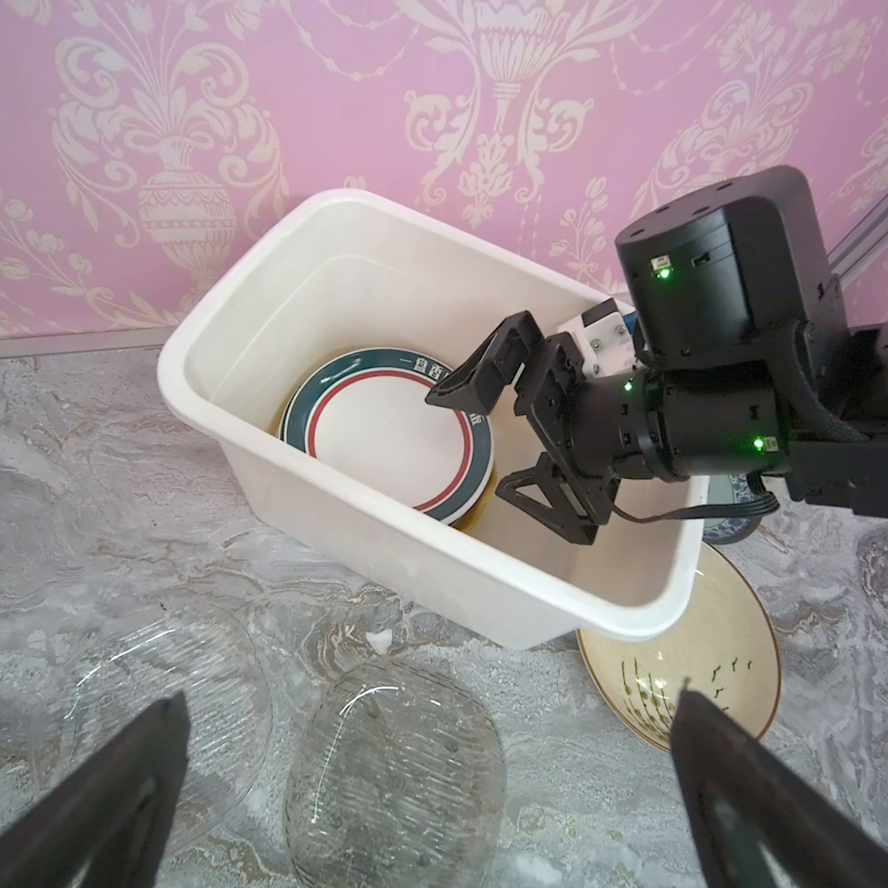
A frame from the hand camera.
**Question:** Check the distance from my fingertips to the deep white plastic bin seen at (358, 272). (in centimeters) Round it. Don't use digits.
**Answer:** Forty centimetres

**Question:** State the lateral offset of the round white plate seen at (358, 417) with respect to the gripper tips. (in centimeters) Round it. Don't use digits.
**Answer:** Left: six centimetres

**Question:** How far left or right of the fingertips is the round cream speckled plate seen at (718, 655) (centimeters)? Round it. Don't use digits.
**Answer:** Right: twenty-five centimetres

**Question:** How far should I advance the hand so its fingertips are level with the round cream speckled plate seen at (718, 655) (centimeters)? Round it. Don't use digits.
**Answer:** Twenty-four centimetres

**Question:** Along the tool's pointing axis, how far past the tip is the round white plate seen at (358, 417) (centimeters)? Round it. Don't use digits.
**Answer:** Thirty-five centimetres

